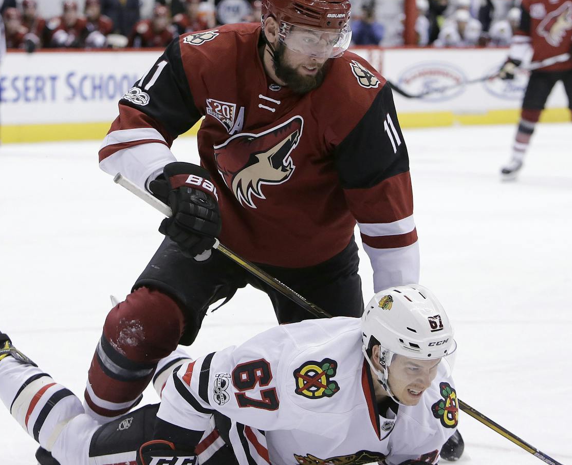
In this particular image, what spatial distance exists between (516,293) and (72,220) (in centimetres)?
361

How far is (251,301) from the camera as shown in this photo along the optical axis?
314 inches

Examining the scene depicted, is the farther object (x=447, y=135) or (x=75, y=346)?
(x=447, y=135)

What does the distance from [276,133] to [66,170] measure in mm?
10537

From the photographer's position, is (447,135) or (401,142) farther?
(447,135)

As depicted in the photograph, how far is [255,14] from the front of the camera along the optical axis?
67.9 feet

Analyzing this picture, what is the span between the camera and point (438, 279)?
8.82 meters

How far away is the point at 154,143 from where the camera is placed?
188 inches

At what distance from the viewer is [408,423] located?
13.8ft

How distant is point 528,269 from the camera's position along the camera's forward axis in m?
9.30

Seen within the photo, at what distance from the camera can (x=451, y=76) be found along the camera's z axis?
21929 mm

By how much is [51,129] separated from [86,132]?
48cm

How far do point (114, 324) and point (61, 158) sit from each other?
38.4 ft

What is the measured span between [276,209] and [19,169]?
10.3 meters

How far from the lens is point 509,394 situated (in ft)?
19.6

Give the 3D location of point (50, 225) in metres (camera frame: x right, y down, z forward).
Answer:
(-1.22, -0.04, 11.05)

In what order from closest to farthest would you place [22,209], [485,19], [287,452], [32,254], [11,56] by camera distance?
[287,452] < [32,254] < [22,209] < [11,56] < [485,19]

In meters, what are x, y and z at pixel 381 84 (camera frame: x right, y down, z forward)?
(0.21, -0.33, 4.73)

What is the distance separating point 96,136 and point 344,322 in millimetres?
14956

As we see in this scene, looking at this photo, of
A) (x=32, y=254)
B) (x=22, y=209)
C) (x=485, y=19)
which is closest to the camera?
(x=32, y=254)

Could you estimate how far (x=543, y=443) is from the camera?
5.26m

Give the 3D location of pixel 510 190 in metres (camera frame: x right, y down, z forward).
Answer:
(1.47, -0.27, 14.04)

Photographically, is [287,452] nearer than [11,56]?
Yes
